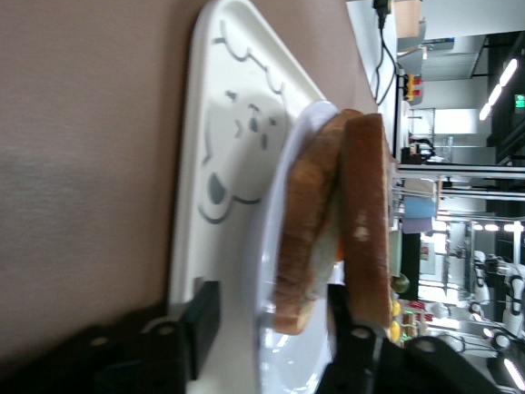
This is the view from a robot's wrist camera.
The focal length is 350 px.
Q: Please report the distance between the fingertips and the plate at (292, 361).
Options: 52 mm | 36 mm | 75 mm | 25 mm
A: 75 mm
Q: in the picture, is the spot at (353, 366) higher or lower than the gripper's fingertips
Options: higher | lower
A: lower
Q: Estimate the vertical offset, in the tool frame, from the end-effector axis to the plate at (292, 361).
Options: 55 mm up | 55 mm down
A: 55 mm down
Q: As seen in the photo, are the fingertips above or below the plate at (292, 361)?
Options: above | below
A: above
